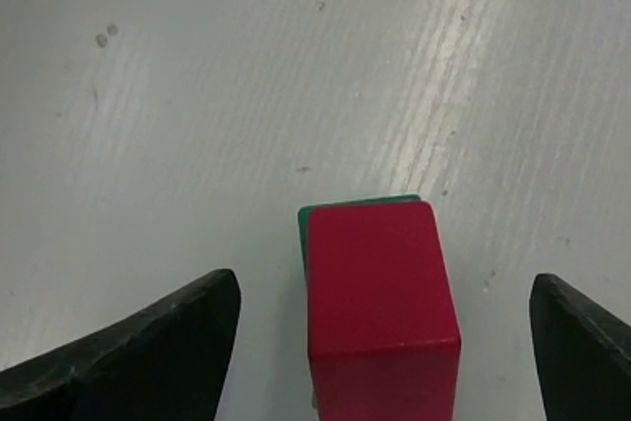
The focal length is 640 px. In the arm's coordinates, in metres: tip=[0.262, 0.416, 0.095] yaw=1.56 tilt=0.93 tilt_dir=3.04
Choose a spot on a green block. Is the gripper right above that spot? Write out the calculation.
Green block: at (303, 225)
Going straight down, the gripper lands at: (380, 287)
Offset right in the picture ~ -0.018 m
Offset up in the picture ~ 0.015 m
Picture right, in the arm's axes = (cos(yaw), sin(yaw)) = (cos(1.56), sin(1.56)) = (0.011, 1.000)
Picture up, in the arm's axes = (-sin(yaw), cos(yaw)) = (-1.000, 0.011)
Move = offset right * picture right + offset up * picture up = -0.018 * (0.011, 1.000) + 0.015 * (-1.000, 0.011) = (-0.015, -0.018) m
Target = tip + move = (0.262, 0.416) + (-0.015, -0.018) = (0.247, 0.398) m
Length of the move = sqrt((-0.015)**2 + (-0.018)**2) = 0.023 m
Lined up (within 0.02 m)? 0.023 >= 0.02, so no
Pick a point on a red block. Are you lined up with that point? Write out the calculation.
Red block: at (382, 316)
Going straight down, the gripper lands at: (380, 287)
Offset right in the picture ~ -0.001 m
Offset up in the picture ~ -0.004 m
Picture right, in the arm's axes = (cos(yaw), sin(yaw)) = (cos(1.56), sin(1.56)) = (0.011, 1.000)
Picture up, in the arm's axes = (-sin(yaw), cos(yaw)) = (-1.000, 0.011)
Move = offset right * picture right + offset up * picture up = -0.001 * (0.011, 1.000) + (-0.004) * (-1.000, 0.011) = (0.004, -0.001) m
Target = tip + move = (0.262, 0.416) + (0.004, -0.001) = (0.266, 0.415) m
Length of the move = sqrt(0.004**2 + (-0.001)**2) = 0.004 m
Lined up (within 0.02 m)? 0.004 < 0.02, so yes
